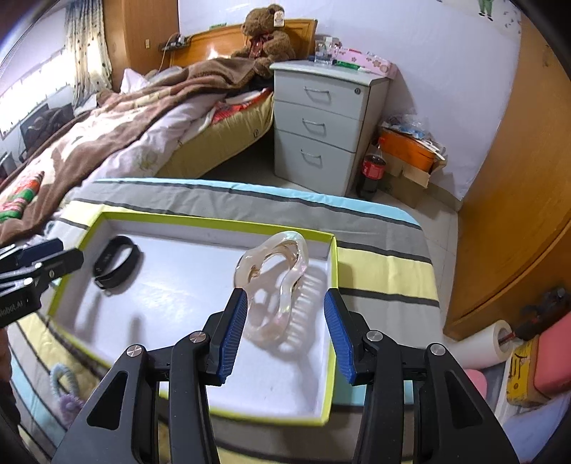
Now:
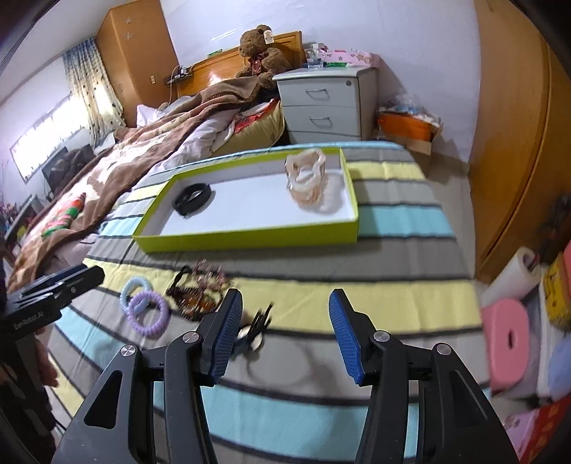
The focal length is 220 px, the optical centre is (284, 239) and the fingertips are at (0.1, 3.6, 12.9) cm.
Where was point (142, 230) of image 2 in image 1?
[57, 307]
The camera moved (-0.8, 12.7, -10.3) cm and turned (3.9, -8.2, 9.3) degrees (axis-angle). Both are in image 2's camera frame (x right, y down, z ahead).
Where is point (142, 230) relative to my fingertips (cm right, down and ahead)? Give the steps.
In image 1: (57, 307)
Lens distortion: too large to triangulate
Estimated depth ~ 26.2 cm
Right of the camera ~ -19.8 cm
Down from the camera ~ -1.3 cm
Offset = (right, down, depth) - fingertips = (-19.8, -1.3, 26.2) - (0.1, 3.6, 12.9) = (-19.9, -4.9, 13.3) cm
Would closing now pinch that exact spot? no
